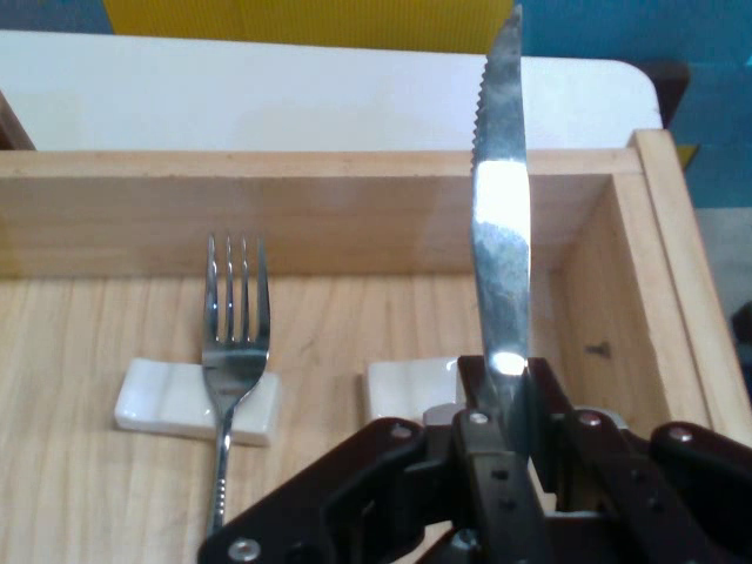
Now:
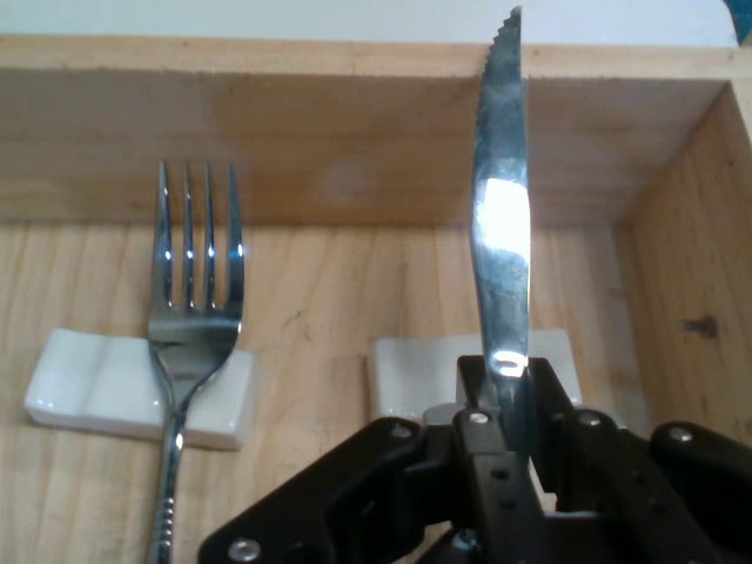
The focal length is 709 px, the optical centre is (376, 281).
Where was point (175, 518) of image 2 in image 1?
[225, 495]
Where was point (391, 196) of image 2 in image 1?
[378, 254]
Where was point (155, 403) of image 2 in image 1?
[208, 412]
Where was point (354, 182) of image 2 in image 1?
[350, 245]
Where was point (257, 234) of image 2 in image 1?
[278, 283]
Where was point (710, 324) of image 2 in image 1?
[605, 349]
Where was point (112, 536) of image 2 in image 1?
[179, 508]
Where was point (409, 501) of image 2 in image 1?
moved
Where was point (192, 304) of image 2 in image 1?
[233, 339]
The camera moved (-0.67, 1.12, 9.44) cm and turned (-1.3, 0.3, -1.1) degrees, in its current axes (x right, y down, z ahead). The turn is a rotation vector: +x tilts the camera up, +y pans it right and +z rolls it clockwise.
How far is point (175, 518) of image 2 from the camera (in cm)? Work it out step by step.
Match in image 1: (225, 495)
Lens distortion: small
Without the rotation = (225, 495) rotated by (1.3, -0.3, 1.1) degrees = (218, 475)
Shift in x = 218 − 175 = 43 px
Pixels from centre = 218 − 376 = -158 px
Depth = (focal length × move right − pixels from centre × move ahead) / shift = (709 × (-0.67) − (-158) × 9.44) / 43 = (-475.03 − (-1491.52)) / 43 = 1016.49 / 43 = 23.6 cm
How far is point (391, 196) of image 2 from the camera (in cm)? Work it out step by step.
Match in image 1: (378, 254)
Lens distortion: small
Without the rotation = (378, 254) rotated by (1.3, -0.3, 1.1) degrees = (375, 238)
Shift in y = 238 − 196 = 42 px
Pixels from centre = 238 − 281 = -43 px
Depth = (focal length × move down − pixels from centre × move ahead) / shift = (709 × 1.12 − (-43) × 9.44) / 42 = (794.08 − (-405.92)) / 42 = 1200 / 42 = 28.6 cm
